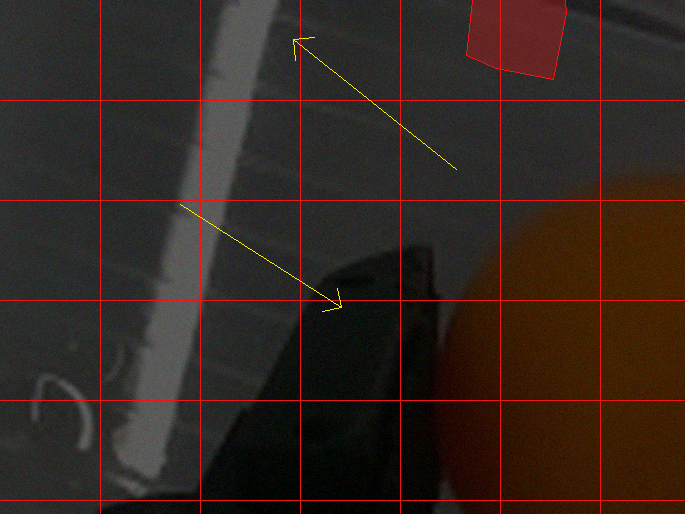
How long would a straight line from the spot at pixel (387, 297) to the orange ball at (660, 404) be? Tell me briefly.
About 1.0 inches apart.

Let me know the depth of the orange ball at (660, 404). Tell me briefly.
3.1 inches.

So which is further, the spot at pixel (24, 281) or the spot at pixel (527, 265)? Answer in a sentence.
The spot at pixel (24, 281) is the farther one.

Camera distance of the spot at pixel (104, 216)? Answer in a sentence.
Its depth is about 7.4 inches.

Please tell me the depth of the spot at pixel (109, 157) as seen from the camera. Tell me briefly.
About 7.3 inches from the camera.

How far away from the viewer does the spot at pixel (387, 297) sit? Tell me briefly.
Roughly 3.7 inches.

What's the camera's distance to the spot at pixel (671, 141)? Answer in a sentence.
It's roughly 6.3 inches from the lens.

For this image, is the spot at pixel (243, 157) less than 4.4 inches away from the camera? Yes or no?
No.

